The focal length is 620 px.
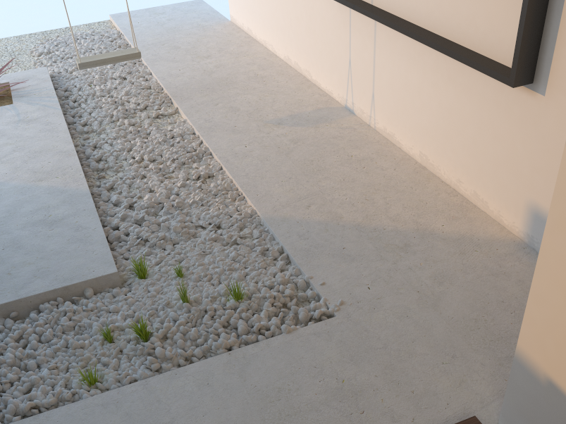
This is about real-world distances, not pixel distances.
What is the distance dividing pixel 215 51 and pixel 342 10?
1.87 metres

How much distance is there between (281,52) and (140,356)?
11.9 ft

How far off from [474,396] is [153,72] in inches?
166

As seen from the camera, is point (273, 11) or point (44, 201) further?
point (273, 11)

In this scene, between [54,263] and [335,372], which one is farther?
[54,263]

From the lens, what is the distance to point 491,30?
298cm

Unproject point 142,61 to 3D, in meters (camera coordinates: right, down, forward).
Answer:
(-1.30, -1.38, 5.95)

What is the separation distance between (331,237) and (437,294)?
0.67m

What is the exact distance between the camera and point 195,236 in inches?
134

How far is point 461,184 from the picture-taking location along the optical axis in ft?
11.5

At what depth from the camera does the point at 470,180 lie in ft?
11.2

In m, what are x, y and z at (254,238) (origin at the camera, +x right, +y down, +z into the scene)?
(-0.15, 0.14, 3.37)

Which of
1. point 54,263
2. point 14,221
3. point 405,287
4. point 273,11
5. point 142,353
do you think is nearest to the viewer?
point 142,353

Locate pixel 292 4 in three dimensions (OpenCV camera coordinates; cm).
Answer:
(8, -161, 511)

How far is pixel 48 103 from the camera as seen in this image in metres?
4.94

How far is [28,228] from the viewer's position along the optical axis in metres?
3.39

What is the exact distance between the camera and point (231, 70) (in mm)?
5468

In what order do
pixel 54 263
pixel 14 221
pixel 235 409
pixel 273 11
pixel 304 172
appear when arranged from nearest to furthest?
pixel 235 409 < pixel 54 263 < pixel 14 221 < pixel 304 172 < pixel 273 11

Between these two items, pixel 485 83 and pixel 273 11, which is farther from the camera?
pixel 273 11

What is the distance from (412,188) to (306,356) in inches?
57.9

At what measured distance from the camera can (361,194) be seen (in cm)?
359

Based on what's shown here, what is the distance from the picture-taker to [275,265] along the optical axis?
3.14 meters

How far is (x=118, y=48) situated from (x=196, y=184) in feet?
9.69
